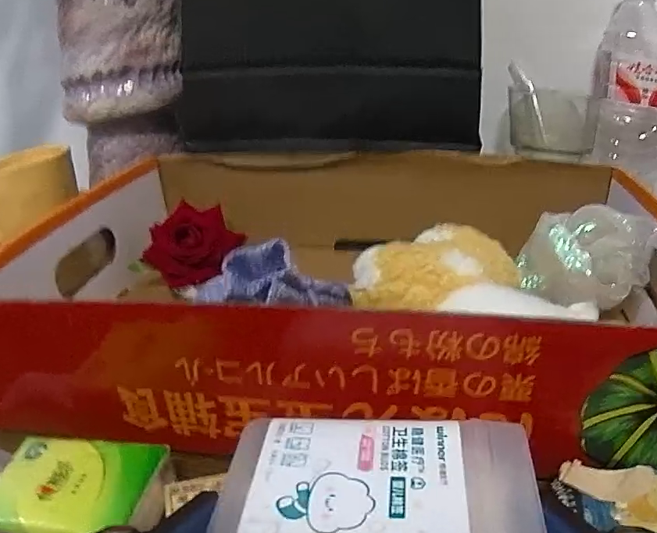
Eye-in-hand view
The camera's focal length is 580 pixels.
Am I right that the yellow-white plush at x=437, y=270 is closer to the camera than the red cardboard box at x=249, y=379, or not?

no

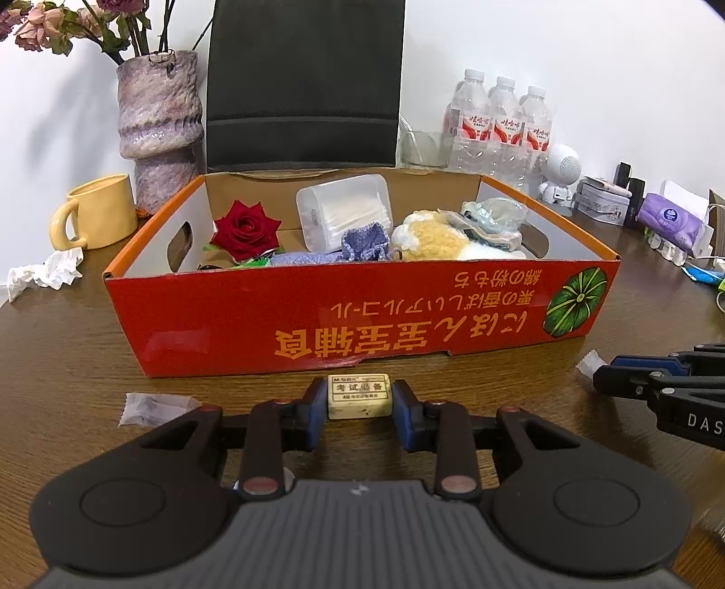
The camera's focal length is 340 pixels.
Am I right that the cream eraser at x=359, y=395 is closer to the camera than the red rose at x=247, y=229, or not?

yes

